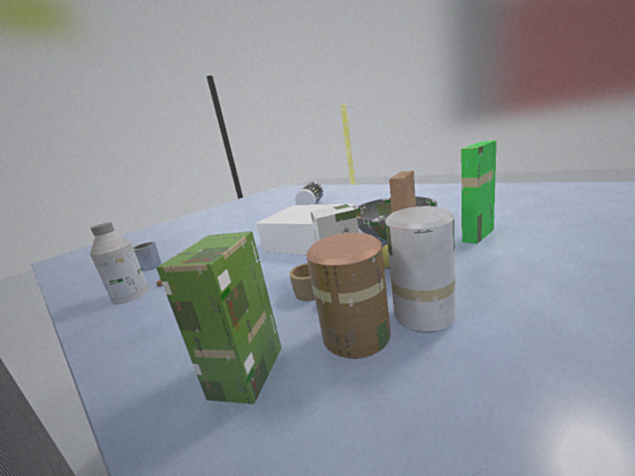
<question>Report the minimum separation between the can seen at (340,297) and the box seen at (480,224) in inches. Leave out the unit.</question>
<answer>10.1</answer>
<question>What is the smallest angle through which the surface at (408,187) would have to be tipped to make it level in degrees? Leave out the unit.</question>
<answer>90</answer>
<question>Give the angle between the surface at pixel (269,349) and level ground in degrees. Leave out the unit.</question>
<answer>90</answer>
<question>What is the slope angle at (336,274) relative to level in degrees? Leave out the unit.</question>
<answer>90</answer>
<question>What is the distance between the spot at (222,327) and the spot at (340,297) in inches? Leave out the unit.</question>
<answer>4.1</answer>
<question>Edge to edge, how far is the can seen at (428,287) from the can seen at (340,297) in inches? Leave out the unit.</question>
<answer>0.5</answer>
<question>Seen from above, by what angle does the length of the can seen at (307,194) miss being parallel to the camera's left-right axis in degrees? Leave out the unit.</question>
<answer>77</answer>
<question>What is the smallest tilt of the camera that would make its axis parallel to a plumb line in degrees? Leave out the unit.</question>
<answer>71</answer>
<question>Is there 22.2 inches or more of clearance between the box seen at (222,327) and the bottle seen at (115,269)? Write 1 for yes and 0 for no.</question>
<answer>0</answer>
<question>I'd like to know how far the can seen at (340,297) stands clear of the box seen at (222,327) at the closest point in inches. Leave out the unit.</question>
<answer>1.8</answer>
